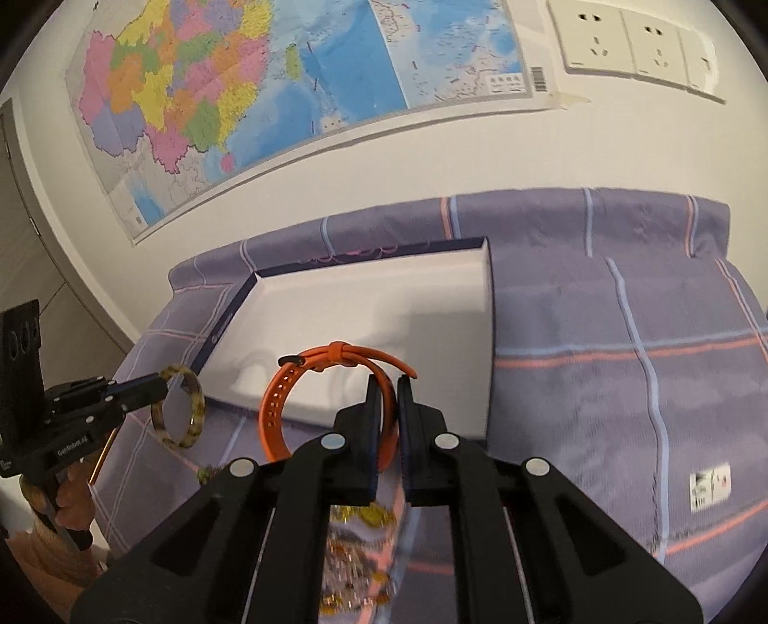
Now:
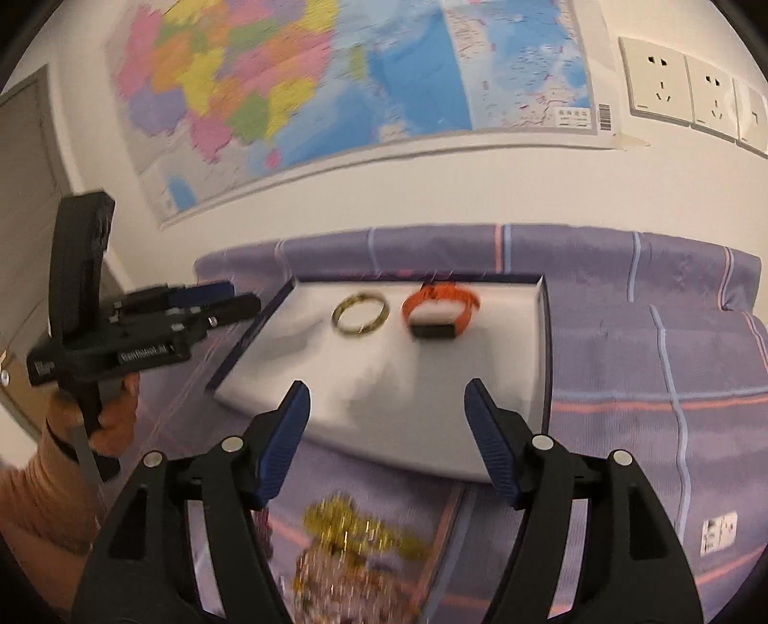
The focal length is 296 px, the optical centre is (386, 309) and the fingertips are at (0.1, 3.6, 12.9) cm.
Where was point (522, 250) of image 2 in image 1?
[469, 218]
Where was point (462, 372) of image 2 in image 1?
[414, 341]
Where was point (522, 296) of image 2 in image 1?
[470, 261]
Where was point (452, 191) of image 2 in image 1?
[395, 171]
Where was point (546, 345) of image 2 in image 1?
[491, 306]
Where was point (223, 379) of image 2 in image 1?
[197, 376]
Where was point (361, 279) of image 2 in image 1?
[316, 266]
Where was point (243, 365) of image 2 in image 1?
[215, 360]
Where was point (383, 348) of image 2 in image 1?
[340, 326]
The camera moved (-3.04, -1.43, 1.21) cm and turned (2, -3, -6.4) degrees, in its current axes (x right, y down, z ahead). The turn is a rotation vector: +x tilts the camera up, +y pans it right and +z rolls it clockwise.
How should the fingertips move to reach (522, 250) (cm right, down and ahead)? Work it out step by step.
Match in image 1: (469, 218)
Lens distortion: too large to triangulate
Depth ≈ 30.4 cm
Right of the camera ≈ 15.3 cm
Down from the camera ≈ -6.7 cm
From the fingertips = (right, down, depth) − fingertips = (15.3, -6.7, 30.4) − (0.1, 3.6, 12.9) = (15.2, -10.3, 17.5) cm
Would closing now pinch that exact spot? no
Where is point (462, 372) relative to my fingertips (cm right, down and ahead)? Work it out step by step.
Match in image 1: (414, 341)
Lens distortion: too large to triangulate
Depth ≈ 23.2 cm
Right of the camera ≈ 6.2 cm
Down from the camera ≈ 5.2 cm
From the fingertips = (right, down, depth) − fingertips = (6.2, 5.2, 23.2) − (0.1, 3.6, 12.9) = (6.1, 1.6, 10.3) cm
Would closing now pinch that exact spot? no
